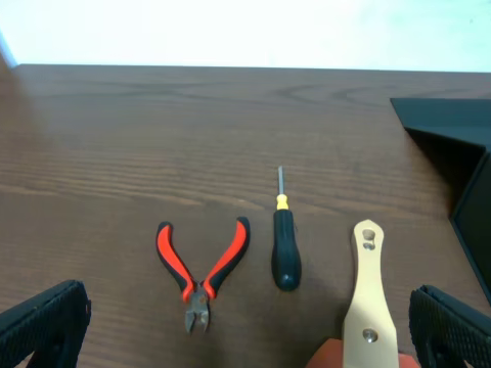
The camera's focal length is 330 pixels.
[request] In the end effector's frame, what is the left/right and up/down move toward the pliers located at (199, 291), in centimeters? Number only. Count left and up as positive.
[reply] 3.9, -11.5
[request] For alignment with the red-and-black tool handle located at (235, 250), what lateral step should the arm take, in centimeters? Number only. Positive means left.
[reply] 1.2
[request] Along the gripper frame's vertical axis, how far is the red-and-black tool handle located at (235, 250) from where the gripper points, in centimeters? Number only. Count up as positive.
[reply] -10.3
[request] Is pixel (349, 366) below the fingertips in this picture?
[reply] yes
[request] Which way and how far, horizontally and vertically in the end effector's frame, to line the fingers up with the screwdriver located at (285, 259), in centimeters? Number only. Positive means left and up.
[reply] -2.8, -9.8
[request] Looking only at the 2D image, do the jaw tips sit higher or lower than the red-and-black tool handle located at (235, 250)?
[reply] lower
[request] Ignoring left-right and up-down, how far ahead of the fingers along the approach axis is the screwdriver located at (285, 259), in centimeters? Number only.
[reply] 14.1
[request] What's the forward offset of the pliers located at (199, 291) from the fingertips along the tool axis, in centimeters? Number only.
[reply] 12.3
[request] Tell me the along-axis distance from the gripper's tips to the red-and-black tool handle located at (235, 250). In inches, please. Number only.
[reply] 6.2
